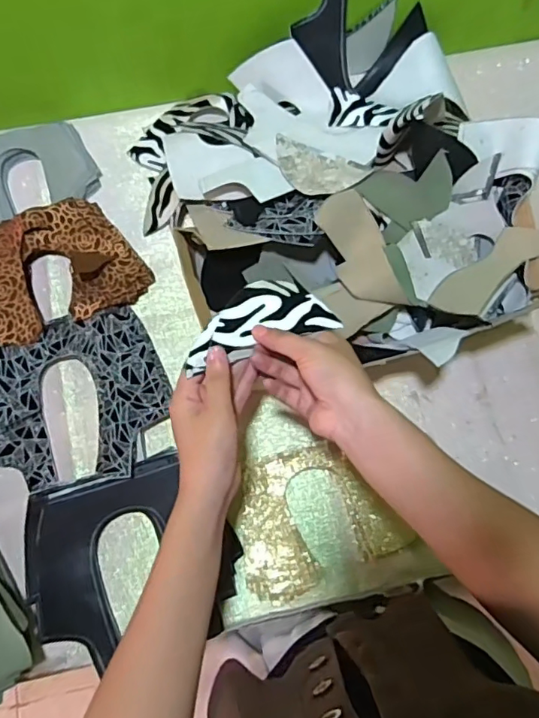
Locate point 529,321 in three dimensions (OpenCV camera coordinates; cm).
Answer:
(29.5, -4.3, 59.1)

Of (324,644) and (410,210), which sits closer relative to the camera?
(324,644)

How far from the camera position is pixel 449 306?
48.9cm

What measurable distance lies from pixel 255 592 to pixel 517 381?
35.3cm

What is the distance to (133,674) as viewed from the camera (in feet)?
1.165

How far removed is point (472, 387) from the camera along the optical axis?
57.8cm

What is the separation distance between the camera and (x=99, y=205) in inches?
24.95

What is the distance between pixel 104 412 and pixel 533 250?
0.452 m

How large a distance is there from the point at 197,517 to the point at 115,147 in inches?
18.62

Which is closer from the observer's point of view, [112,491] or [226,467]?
[226,467]

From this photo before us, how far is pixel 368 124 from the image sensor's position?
54.8 centimetres

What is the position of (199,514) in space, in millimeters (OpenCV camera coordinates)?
(-50, 112, 392)

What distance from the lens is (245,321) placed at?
1.434 feet

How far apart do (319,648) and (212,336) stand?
23.7 cm

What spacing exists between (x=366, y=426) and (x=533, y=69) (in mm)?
555

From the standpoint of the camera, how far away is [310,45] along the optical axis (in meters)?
0.543

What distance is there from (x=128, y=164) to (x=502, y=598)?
58.7 cm

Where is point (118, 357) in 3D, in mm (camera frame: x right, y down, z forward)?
(-159, -2, 565)

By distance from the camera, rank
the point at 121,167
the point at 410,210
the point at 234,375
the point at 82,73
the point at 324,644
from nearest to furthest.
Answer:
the point at 324,644
the point at 234,375
the point at 410,210
the point at 82,73
the point at 121,167

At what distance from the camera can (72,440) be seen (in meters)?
0.572

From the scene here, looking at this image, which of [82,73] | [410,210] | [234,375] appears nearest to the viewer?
[234,375]

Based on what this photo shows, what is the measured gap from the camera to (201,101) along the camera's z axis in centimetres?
62.9

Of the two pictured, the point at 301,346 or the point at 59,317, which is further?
the point at 59,317
